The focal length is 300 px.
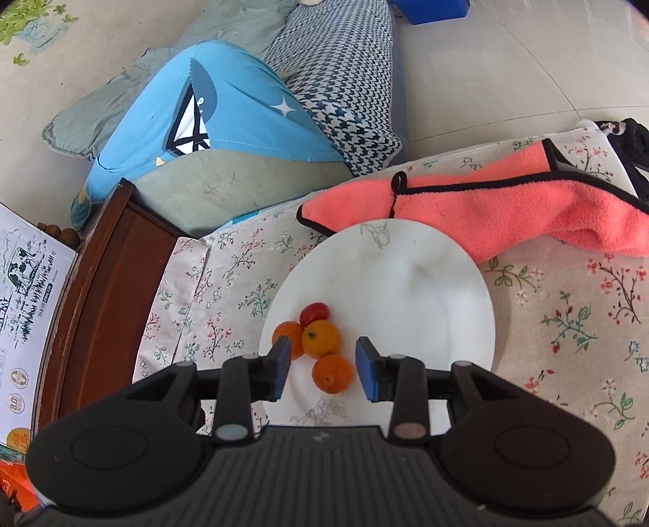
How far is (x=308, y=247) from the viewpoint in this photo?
12.59 inches

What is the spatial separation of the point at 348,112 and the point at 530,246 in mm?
304

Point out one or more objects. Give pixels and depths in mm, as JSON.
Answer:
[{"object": "pink towel", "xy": [507, 203], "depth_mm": 166}, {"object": "flowered cloth", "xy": [568, 324], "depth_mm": 147}, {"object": "small red fruit", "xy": [314, 311], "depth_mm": 246}, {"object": "white plate", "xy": [426, 284], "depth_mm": 211}]

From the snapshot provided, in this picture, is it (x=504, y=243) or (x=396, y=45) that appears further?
(x=396, y=45)

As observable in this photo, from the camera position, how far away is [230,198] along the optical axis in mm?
418

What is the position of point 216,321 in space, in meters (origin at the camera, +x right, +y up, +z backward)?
(-0.129, -0.060, -0.360)

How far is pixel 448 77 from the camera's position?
0.80 metres

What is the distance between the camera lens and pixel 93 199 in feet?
1.48

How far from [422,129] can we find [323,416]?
81.3 centimetres

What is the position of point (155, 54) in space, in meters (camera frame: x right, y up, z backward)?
(-0.557, 0.741, -0.706)

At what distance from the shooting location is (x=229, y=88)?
10.09 inches

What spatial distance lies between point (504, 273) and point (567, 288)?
2.00 inches

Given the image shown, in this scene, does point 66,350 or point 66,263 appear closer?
point 66,350

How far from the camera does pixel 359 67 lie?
52.2 cm

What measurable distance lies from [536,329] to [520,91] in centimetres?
84.1

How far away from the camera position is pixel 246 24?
32.55 inches

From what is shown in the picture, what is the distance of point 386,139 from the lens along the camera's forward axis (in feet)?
1.48

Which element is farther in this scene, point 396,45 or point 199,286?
point 396,45
